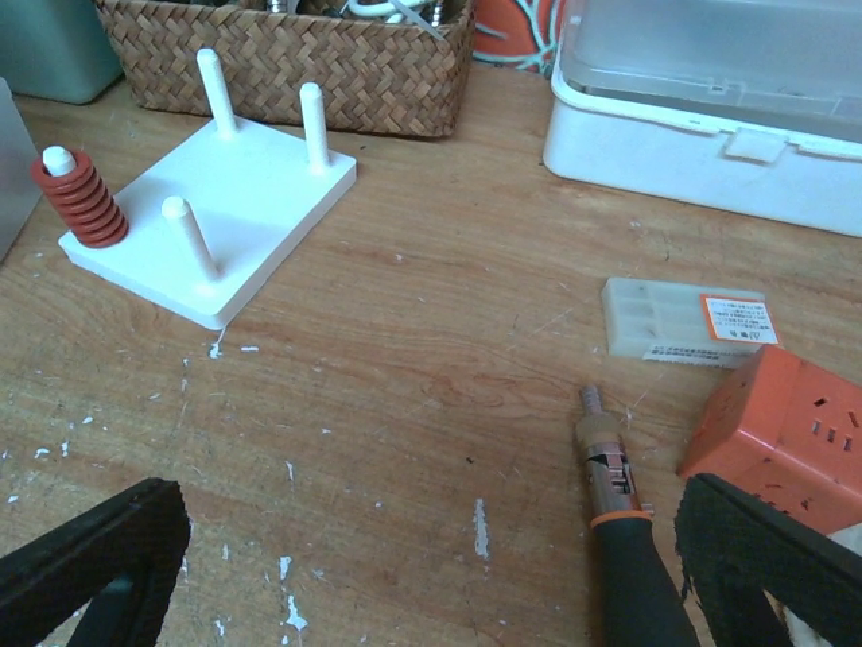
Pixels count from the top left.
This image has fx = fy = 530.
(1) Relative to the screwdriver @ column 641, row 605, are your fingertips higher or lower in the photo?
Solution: Higher.
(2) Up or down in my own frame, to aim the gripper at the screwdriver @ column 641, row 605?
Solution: Down.
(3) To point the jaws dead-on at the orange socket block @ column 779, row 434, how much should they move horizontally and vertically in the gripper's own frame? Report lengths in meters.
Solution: 0.145 meters to the right, 0.068 meters down.
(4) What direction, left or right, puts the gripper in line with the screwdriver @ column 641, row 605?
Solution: Right.
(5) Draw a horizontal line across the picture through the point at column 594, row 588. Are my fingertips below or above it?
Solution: Above.
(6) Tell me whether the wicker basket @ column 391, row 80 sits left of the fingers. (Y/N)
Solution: Y.
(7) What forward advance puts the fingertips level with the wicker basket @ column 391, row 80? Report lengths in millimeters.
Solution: About 331 millimeters.
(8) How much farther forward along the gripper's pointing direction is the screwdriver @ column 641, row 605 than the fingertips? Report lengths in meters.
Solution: About 0.063 meters.
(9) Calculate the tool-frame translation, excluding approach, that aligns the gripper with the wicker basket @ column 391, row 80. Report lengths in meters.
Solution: 0.032 meters to the left, 0.058 meters up.
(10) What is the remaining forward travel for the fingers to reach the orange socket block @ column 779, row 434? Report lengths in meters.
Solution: About 0.105 meters.
